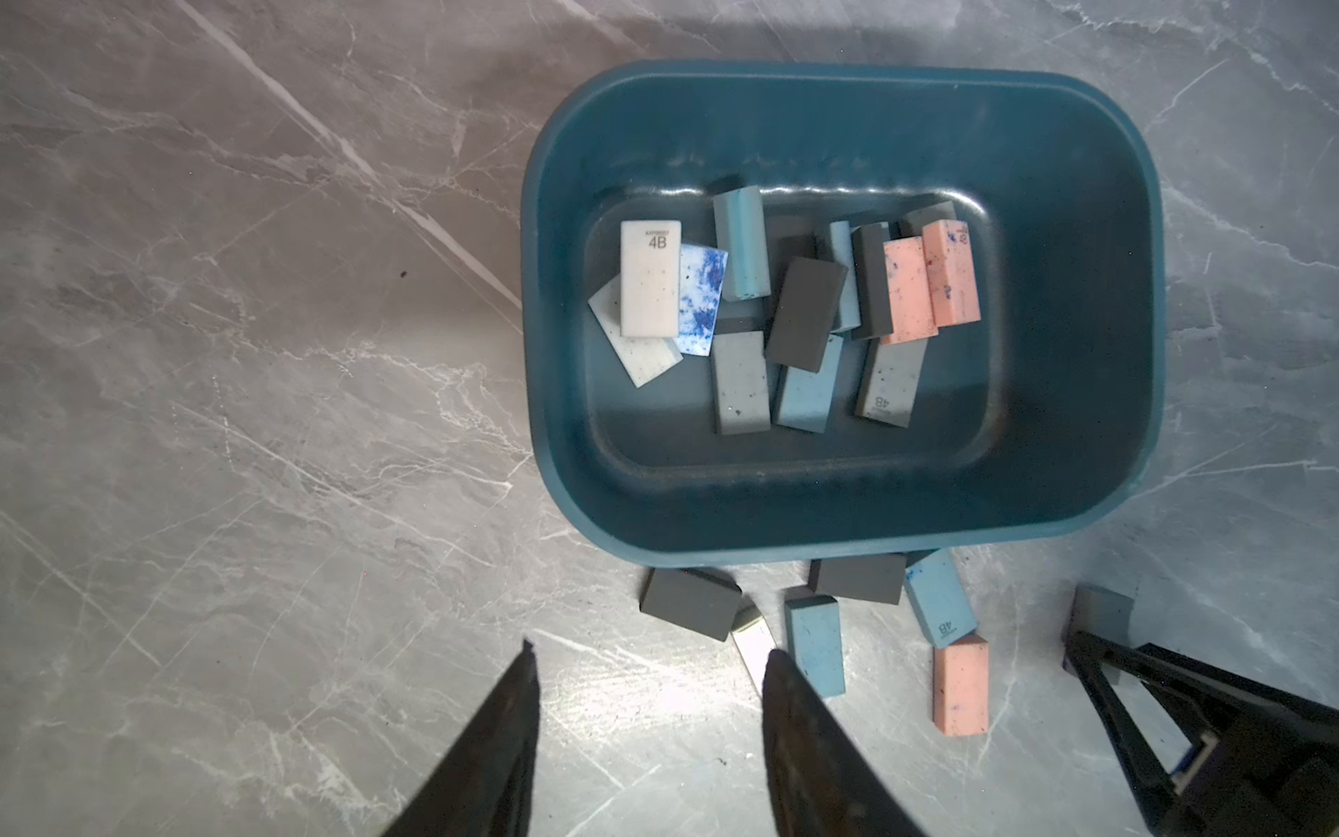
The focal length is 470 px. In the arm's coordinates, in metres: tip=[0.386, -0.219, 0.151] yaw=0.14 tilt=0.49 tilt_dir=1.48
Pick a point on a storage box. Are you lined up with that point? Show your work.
Storage box: at (798, 536)
Spot straight below the gripper: (631, 569)
Offset right in the image: about 0.063 m
Offset up in the image: about 0.007 m
Image right, in the arm's axes = (cos(yaw), sin(yaw)) = (cos(0.14), sin(0.14)) = (0.990, 0.140)
Image up, in the arm's axes = (-sin(yaw), cos(yaw)) = (-0.140, 0.990)
Move = offset right * image right + offset up * image up = 0.063 * (0.990, 0.140) + 0.007 * (-0.140, 0.990) = (0.061, 0.016) m
Goal = tip + move = (0.386, -0.219) + (0.061, 0.016) = (0.447, -0.203) m
Length of the move = sqrt(0.061^2 + 0.016^2) = 0.063 m
Lined up (within 0.02 m)? 0.063 >= 0.02, so no
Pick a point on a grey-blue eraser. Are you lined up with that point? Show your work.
Grey-blue eraser: at (1100, 612)
Spot straight below the gripper: (631, 569)
Offset right in the image: about 0.261 m
Offset up in the image: about -0.051 m
Image right, in the arm's axes = (cos(yaw), sin(yaw)) = (cos(0.14), sin(0.14)) = (0.990, 0.140)
Image up, in the arm's axes = (-sin(yaw), cos(yaw)) = (-0.140, 0.990)
Move = offset right * image right + offset up * image up = 0.261 * (0.990, 0.140) + (-0.051) * (-0.140, 0.990) = (0.266, -0.014) m
Goal = tip + move = (0.386, -0.219) + (0.266, -0.014) = (0.652, -0.233) m
Length of the move = sqrt(0.266^2 + (-0.014)^2) = 0.266 m
Lined up (within 0.02 m)? 0.266 >= 0.02, so no
